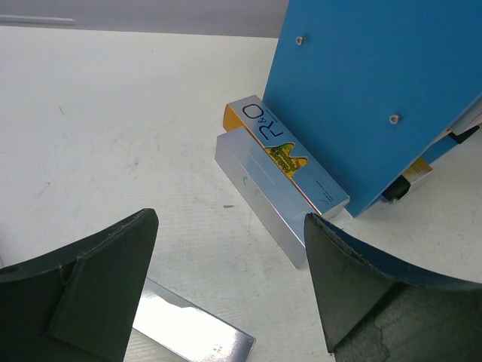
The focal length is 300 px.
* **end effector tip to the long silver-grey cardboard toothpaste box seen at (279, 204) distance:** 16 cm
